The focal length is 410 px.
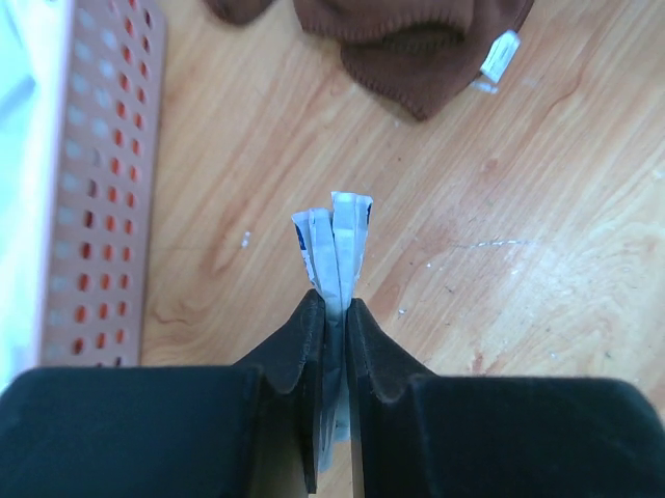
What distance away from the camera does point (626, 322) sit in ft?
0.69

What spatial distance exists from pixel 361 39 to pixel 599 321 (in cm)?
19.3

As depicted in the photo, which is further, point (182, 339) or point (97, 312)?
point (182, 339)

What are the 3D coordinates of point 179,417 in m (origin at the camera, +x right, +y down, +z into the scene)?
(-0.013, 0.013, 0.032)

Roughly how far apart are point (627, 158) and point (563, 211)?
4.3 centimetres

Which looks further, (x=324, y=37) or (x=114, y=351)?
(x=324, y=37)

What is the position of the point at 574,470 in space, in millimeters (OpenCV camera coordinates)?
(17, 16, 30)

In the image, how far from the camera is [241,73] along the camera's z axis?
0.798 ft

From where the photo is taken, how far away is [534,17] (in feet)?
0.73

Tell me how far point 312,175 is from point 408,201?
57 mm

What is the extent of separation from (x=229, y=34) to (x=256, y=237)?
126 millimetres

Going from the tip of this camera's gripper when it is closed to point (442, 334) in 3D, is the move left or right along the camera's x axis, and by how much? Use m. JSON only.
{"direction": "right", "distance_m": 0.057}

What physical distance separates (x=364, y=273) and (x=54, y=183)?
0.15m

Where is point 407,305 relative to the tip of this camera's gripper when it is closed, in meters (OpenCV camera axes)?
(0.039, 0.011, 0.074)

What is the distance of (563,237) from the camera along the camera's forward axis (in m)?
0.21

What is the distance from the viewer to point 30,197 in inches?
6.48

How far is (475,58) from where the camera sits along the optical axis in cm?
21.3

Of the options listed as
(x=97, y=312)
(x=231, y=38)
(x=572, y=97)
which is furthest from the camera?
(x=231, y=38)

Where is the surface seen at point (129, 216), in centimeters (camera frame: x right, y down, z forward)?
(-11.5, -2.0, 22.1)

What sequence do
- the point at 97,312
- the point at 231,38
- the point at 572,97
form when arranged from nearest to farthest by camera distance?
the point at 97,312 → the point at 572,97 → the point at 231,38

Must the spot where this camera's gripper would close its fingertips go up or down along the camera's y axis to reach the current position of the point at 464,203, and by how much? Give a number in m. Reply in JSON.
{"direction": "up", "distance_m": 0.045}

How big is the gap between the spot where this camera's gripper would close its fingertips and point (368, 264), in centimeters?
8.1

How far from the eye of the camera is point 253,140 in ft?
0.79

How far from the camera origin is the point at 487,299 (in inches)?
8.60

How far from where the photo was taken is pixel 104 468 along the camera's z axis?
0.03 m

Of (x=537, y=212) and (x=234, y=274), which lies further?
(x=234, y=274)

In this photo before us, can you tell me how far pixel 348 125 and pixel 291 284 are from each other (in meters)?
0.10
